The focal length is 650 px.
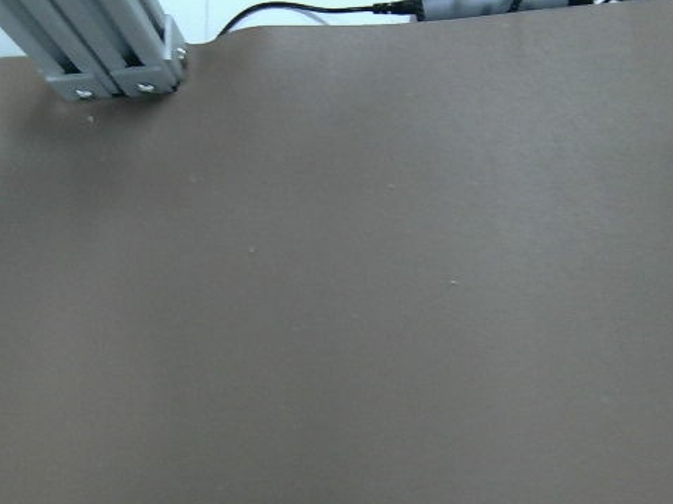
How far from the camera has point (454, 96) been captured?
0.337m

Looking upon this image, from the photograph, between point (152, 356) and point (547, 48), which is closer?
point (152, 356)

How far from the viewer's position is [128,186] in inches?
13.40

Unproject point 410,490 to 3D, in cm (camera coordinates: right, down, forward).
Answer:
(3.2, 10.5, 28.6)

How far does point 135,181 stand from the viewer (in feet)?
1.117

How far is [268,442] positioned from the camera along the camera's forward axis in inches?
11.72

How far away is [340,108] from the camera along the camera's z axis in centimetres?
34.1

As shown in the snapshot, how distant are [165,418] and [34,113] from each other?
0.182 m

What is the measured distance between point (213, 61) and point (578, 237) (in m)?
0.208

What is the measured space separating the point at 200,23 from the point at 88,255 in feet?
0.764

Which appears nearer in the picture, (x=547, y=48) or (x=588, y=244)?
(x=588, y=244)

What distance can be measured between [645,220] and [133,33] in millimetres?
254

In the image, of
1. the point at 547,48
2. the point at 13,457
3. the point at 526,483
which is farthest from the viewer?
the point at 547,48

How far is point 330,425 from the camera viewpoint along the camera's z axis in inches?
11.70

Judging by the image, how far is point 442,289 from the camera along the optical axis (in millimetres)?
310

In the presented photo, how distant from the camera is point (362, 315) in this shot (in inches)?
12.21

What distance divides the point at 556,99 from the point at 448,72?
0.055 m

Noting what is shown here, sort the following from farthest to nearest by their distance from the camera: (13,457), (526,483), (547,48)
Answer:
(547,48), (13,457), (526,483)

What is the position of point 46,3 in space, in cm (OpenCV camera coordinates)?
(-12.5, -10.7, 28.3)

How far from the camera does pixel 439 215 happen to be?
32.0 cm

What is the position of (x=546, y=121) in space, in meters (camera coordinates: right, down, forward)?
(0.104, -0.065, 0.329)

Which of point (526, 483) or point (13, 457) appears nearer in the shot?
point (526, 483)

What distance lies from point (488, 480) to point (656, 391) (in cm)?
8.4
